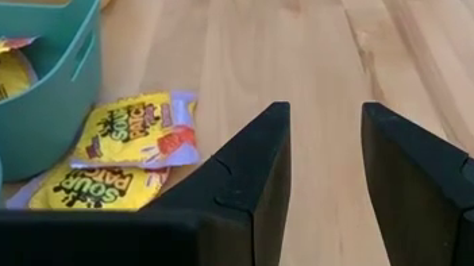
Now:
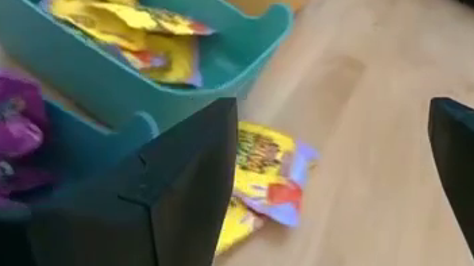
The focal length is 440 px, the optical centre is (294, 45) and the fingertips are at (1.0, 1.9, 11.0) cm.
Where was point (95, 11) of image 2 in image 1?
out of view
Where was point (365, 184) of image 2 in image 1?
[249, 92]
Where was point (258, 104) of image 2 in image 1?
[117, 81]
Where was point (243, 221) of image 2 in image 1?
[148, 183]
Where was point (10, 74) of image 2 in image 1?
out of view
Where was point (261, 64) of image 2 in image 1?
[85, 42]
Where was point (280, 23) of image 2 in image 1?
out of view
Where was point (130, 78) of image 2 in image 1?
out of view
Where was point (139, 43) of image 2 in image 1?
out of view
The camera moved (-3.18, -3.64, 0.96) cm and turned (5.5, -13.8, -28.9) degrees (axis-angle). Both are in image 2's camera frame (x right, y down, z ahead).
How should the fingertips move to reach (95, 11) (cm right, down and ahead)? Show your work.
Same point in image 1: out of view, so can't triangulate
Depth by eye: about 31.8 cm
Right of the camera = (x - centre x) * depth / focal length = (95 - 294) * 31.8 / 440 = -14.4 cm
Down from the camera = (y - centre y) * depth / focal length = (11 - 45) * 31.8 / 440 = -2.5 cm
From the fingertips = (right, down, depth) - fingertips = (-14.4, -2.5, 31.8) - (1.0, 1.9, 11.0) = (-15.4, -4.4, 20.8) cm
Would closing now pinch that exact spot? no
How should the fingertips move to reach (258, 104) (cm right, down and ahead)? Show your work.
Same point in image 1: (117, 81)
Lens distortion: small
Without the rotation = (117, 81) rotated by (-5.5, 13.8, 28.9) degrees = (221, 59)
Parallax in y = 59 - 104 = -45 px
Pixels from centre = 59 - 45 = 14 px
Depth = (focal length * move down - pixels from centre * move ahead) / parallax = (440 * (-3.64) - 14 * 0.96) / (-45) = (-1601.6 - 13.44) / (-45) = -1615.04 / (-45) = 35.9 cm
Right of the camera = (x - centre x) * depth / focal length = (258 - 294) * 35.9 / 440 = -2.9 cm
Down from the camera = (y - centre y) * depth / focal length = (104 - 45) * 35.9 / 440 = 4.8 cm
From the fingertips = (right, down, depth) - fingertips = (-2.9, 4.8, 35.9) - (1.0, 1.9, 11.0) = (-3.9, 2.9, 24.9) cm
Would closing now pinch that exact spot? no
